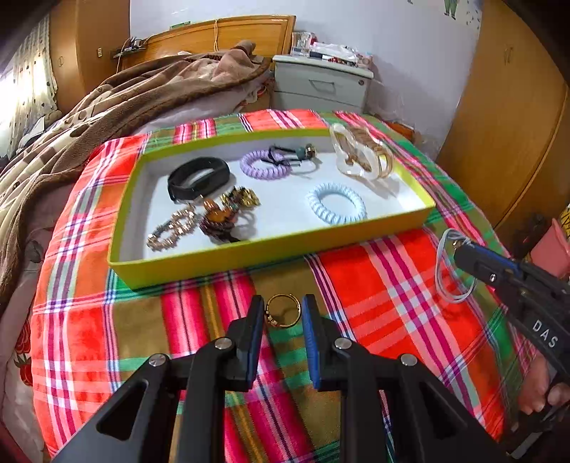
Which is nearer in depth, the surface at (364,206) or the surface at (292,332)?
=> The surface at (292,332).
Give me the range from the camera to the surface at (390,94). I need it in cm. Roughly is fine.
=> 85 cm.
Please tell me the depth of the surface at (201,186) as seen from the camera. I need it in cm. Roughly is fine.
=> 18 cm.
